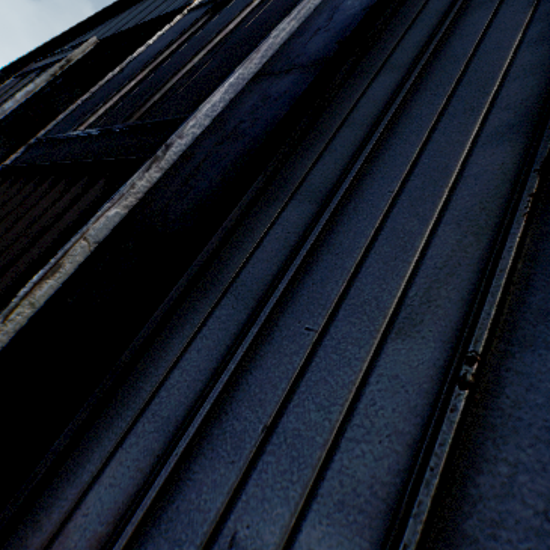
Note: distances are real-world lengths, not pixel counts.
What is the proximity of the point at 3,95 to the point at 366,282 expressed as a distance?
16577 mm

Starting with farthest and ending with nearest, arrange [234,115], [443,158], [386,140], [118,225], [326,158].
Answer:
[234,115]
[118,225]
[326,158]
[386,140]
[443,158]

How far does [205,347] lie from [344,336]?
3.10ft

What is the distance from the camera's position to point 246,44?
639cm

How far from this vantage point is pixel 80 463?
300 cm

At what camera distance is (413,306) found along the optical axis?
2460mm

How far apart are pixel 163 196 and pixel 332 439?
325 cm

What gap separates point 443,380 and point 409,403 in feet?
0.60

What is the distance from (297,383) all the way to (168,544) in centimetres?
90

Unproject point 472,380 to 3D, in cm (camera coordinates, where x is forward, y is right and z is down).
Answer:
(207, 85, 44)

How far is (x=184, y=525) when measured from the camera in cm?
238

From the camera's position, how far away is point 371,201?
3.16 meters

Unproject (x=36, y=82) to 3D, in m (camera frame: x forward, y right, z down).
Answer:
(13.57, -6.66, -5.47)

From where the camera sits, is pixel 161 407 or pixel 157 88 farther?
pixel 157 88

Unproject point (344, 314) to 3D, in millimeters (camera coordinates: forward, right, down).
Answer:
(2670, 388, 205)

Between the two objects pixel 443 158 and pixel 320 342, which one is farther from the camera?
pixel 443 158

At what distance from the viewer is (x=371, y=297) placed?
8.67ft

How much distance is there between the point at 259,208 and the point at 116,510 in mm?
2158

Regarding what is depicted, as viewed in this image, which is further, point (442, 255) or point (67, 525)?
point (67, 525)

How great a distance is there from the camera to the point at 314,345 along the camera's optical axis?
104 inches

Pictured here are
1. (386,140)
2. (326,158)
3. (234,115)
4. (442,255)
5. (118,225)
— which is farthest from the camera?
(234,115)

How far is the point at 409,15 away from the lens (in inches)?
190

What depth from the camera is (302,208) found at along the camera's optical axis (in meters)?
3.51
